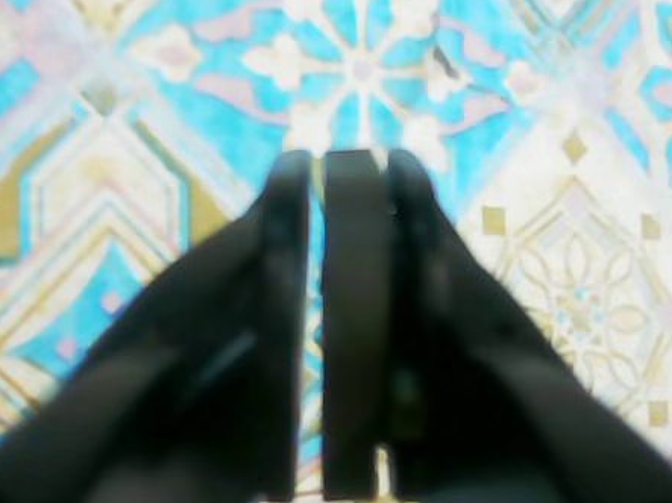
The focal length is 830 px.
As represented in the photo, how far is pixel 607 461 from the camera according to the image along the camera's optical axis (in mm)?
69

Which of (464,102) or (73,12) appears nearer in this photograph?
(73,12)

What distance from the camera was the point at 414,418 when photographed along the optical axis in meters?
0.095

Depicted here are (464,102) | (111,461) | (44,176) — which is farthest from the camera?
(464,102)

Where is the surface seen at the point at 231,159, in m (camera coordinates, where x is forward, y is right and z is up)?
(0.191, -0.024, 0.021)

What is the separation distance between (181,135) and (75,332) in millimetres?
49

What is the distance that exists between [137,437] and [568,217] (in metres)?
0.174

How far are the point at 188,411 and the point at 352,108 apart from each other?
0.135 meters

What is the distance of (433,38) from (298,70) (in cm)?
3.9

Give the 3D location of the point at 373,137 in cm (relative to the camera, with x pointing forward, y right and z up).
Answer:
(20.5, 0.9, 2.8)

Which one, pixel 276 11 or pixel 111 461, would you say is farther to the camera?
pixel 276 11

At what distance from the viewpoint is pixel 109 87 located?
0.598ft

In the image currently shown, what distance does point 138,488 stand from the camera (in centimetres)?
7.4

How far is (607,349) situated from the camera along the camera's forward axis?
0.226 meters

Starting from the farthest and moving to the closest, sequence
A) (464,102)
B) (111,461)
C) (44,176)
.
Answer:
(464,102) → (44,176) → (111,461)

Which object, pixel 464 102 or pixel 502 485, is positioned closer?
pixel 502 485

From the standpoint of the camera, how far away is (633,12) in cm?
24.0

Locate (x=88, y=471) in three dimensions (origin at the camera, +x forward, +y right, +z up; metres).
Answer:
(0.068, -0.020, -0.018)

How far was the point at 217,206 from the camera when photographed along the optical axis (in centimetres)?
18.9

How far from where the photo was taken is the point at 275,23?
0.198 meters

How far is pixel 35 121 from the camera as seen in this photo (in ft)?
0.577

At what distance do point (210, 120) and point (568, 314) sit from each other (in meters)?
0.108
